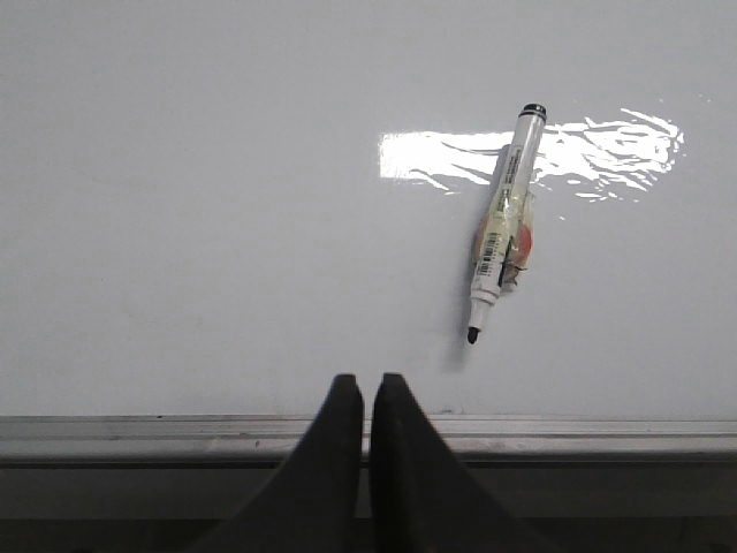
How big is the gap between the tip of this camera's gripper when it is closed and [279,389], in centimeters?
17.7

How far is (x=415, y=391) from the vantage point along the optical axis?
0.29 m

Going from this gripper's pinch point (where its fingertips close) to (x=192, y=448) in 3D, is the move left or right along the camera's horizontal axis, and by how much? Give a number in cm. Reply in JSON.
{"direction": "left", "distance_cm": 8.3}

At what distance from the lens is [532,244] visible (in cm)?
31.7

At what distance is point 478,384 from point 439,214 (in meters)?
0.10

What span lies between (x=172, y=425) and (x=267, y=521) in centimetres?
23.0

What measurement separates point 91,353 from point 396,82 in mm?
227

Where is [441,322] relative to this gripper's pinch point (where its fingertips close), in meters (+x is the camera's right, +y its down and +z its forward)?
(0.039, 0.003, 0.184)

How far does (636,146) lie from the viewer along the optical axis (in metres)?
0.34

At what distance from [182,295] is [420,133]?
163mm

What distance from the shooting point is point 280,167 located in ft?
1.06

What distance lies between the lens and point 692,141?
340 mm

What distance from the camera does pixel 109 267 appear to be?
0.983 feet

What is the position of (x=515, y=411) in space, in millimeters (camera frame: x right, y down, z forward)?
(73, 80, 287)

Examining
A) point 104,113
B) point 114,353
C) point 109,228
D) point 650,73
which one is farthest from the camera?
point 650,73

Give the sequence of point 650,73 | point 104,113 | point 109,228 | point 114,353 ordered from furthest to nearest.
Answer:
point 650,73 → point 104,113 → point 109,228 → point 114,353

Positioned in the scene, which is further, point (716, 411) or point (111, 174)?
point (111, 174)

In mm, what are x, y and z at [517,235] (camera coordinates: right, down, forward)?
(78, -9, 298)

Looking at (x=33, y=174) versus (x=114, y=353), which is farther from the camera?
(x=33, y=174)

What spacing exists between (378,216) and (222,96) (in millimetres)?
118

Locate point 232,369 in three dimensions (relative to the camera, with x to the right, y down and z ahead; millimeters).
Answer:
(-69, 58, 286)

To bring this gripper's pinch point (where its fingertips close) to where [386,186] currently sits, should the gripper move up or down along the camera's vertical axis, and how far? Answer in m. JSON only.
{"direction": "up", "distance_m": 0.072}

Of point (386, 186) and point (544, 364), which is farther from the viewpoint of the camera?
point (386, 186)

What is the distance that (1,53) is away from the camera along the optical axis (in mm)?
339

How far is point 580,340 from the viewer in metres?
0.30

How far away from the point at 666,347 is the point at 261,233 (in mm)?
223

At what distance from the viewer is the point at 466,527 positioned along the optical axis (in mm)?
66
